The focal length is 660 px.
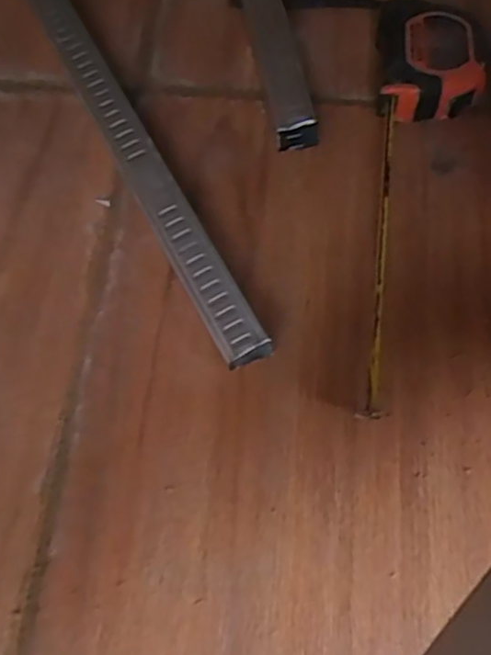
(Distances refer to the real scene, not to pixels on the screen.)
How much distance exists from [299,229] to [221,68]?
0.505 feet

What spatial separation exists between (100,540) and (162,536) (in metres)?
0.03

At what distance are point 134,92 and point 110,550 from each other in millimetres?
322

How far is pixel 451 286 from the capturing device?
0.43 metres

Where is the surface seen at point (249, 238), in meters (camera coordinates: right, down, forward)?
(0.003, -0.062, 0.456)

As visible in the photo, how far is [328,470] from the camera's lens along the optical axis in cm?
40.5

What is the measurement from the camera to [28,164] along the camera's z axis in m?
0.48

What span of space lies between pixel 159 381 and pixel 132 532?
0.283ft

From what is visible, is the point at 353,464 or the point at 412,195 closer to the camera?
the point at 353,464

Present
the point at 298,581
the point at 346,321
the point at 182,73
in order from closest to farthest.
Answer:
the point at 298,581 → the point at 346,321 → the point at 182,73

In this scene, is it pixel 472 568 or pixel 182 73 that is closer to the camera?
pixel 472 568

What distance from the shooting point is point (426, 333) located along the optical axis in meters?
0.42

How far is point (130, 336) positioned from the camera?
17.23 inches

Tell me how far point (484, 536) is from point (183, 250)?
0.24 meters

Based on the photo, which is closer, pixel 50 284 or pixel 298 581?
pixel 298 581

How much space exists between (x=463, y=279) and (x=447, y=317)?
30mm

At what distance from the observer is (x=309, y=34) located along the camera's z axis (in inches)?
19.88

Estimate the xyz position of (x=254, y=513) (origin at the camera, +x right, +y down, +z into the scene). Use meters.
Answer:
(0.006, 0.105, 0.400)

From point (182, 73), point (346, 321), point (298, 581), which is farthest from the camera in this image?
point (182, 73)

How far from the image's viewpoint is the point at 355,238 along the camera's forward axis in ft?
1.46

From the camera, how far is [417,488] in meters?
0.40

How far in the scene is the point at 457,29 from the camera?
0.44m

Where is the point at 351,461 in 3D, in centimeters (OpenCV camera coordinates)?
(6.4, 7.9, 40.6)
